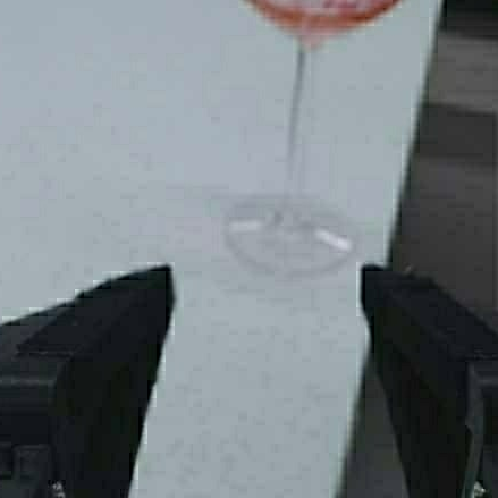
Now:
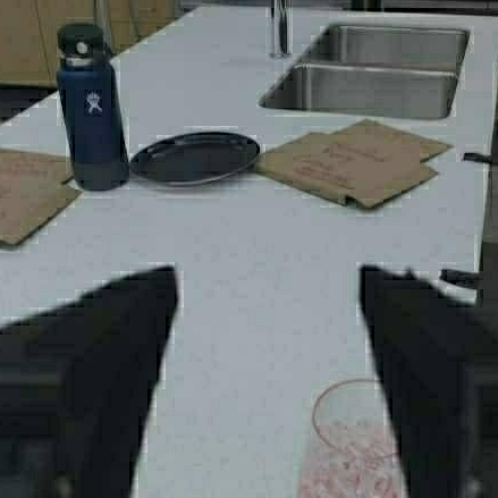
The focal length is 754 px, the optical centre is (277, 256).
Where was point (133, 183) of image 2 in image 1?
out of view
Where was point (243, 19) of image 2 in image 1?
out of view
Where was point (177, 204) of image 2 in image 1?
out of view
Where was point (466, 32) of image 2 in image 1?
out of view
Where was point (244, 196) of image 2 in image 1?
out of view
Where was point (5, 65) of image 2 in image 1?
out of view
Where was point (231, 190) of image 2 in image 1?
out of view
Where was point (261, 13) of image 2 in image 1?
out of view
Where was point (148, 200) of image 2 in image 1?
out of view
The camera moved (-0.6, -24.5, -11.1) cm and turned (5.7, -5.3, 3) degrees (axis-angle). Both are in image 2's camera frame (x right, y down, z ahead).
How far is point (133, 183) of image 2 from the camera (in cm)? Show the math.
In image 1: out of view, so can't triangulate
Estimated depth ≈ 117.3 cm
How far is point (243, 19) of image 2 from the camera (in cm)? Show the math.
In image 1: out of view, so can't triangulate
Estimated depth ≈ 201.5 cm
